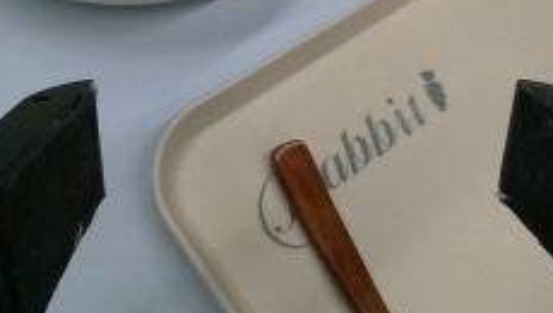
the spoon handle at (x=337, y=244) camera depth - 0.194 metres
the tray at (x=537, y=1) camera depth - 0.251 metres
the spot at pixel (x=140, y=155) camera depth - 0.203 metres
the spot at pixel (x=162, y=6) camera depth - 0.229 metres
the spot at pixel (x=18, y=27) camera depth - 0.217 metres
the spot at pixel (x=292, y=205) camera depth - 0.199 metres
